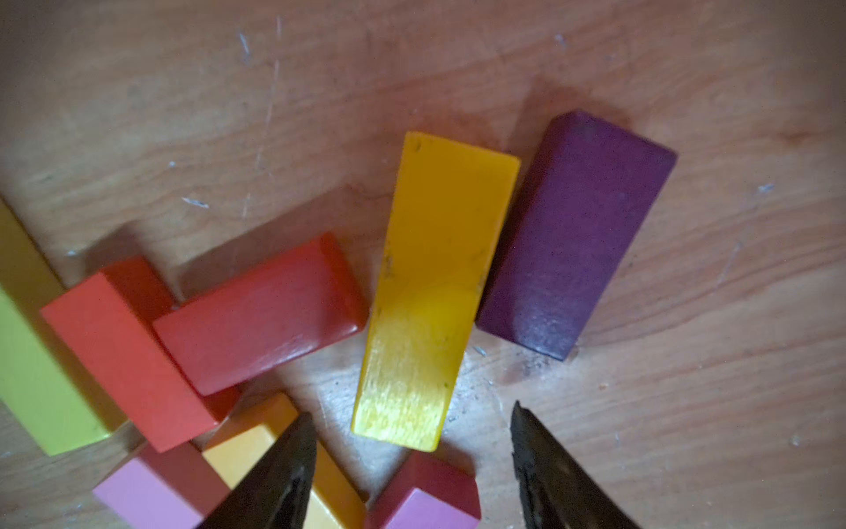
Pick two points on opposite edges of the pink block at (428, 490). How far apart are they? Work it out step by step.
Real size ≈ 3.7 cm
Edge pixels: (384, 490), (477, 490)
Apparent size = 477 − 384 = 93 px
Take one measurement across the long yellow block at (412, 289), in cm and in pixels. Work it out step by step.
Real size ≈ 2.8 cm
Edge pixels: (378, 281), (477, 306)
Apparent size = √((477 − 378)² + (306 − 281)²) = 102 px
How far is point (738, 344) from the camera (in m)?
0.10
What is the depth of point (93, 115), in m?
0.09
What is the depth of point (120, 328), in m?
0.10
